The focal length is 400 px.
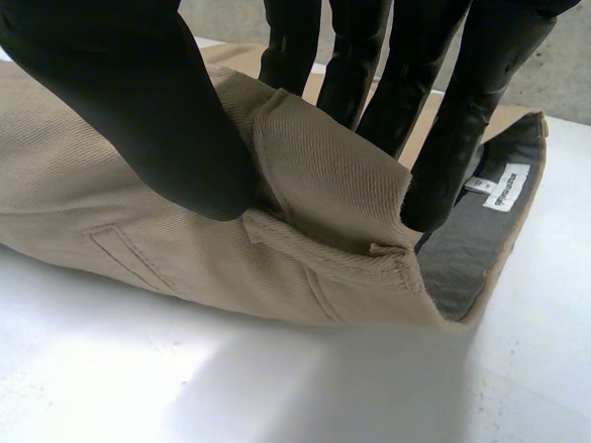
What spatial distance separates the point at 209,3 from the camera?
798mm

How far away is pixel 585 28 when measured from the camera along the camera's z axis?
1.673ft

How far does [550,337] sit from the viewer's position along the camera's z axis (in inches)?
7.85

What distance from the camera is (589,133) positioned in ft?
1.664

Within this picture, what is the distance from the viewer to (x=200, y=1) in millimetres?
807

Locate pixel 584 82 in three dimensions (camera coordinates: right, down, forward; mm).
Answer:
(395, -191, 533)

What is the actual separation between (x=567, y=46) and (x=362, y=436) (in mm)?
599

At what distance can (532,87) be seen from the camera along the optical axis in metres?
0.567

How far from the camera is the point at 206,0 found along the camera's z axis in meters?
0.800

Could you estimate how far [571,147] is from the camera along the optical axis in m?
0.456

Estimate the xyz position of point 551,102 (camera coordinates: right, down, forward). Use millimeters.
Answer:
(368, -172, 562)

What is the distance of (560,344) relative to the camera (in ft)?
0.643

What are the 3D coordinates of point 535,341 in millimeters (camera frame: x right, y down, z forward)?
(121, 60, 197)
